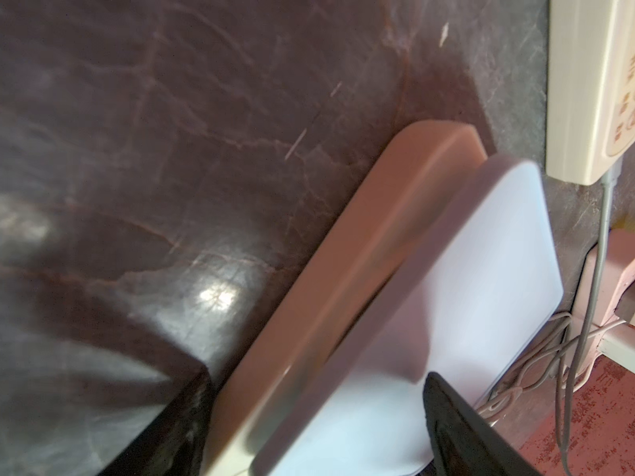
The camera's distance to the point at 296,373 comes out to 9 cm.
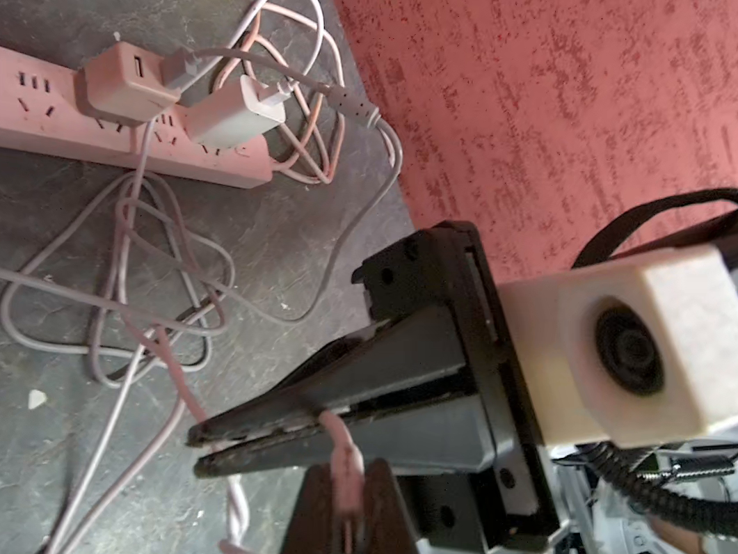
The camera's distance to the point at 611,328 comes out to 11 cm.
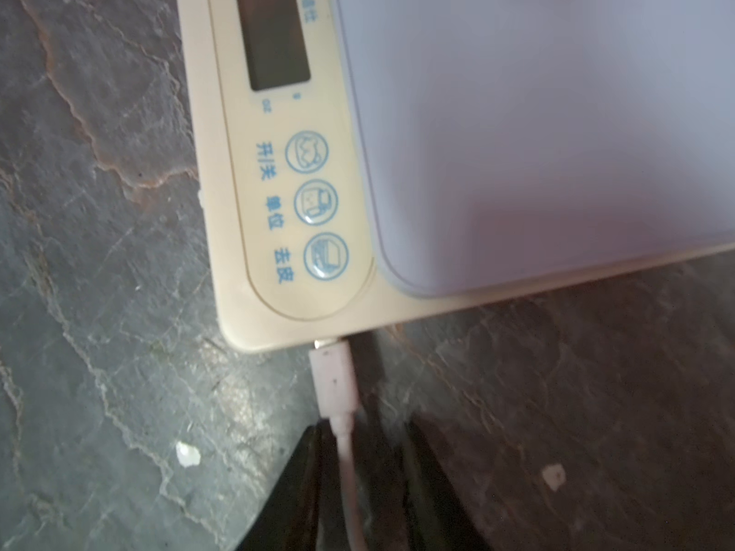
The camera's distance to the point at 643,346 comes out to 10 cm.
